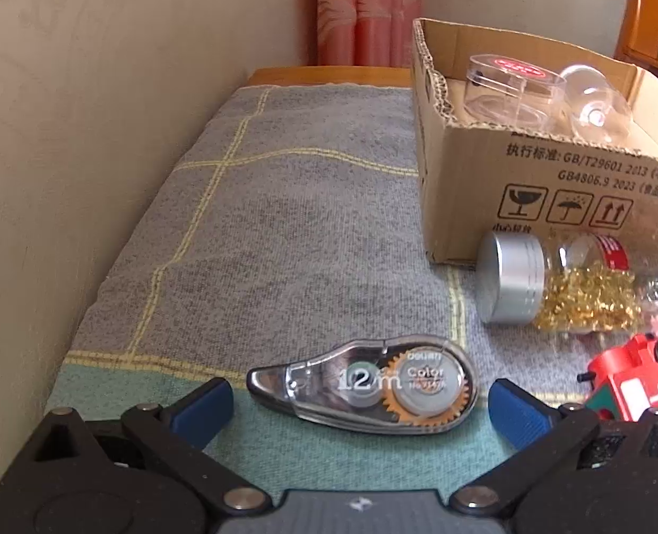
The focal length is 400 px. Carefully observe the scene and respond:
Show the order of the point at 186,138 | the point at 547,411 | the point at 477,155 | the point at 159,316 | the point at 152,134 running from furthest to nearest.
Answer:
the point at 186,138 > the point at 152,134 > the point at 159,316 > the point at 477,155 > the point at 547,411

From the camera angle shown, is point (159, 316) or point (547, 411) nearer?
point (547, 411)

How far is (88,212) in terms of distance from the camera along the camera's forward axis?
7.56 inches

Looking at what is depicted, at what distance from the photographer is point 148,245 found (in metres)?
0.213

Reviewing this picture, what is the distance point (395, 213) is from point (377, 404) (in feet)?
0.378

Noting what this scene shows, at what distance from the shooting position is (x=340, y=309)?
17.4 centimetres

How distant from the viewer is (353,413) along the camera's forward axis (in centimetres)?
13.4

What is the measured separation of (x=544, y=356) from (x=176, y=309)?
0.171m

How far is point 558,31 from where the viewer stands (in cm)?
100.2

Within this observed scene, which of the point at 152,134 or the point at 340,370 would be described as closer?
the point at 340,370

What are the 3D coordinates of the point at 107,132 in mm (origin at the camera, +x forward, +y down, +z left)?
(199, -80, 132)

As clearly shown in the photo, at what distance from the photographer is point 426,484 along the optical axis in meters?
0.122

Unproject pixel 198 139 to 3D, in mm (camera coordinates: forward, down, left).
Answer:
(295, -103, 105)

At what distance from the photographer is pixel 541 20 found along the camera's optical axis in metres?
0.993

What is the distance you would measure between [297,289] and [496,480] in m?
0.134

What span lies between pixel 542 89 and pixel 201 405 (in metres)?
0.290

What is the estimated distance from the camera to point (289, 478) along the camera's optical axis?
12.6cm

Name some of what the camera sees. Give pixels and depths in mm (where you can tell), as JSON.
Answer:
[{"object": "woven grey-and-teal towel", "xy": [280, 229], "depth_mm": 210}, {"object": "teardrop-shaped clear plastic correction tape", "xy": [365, 390]}]
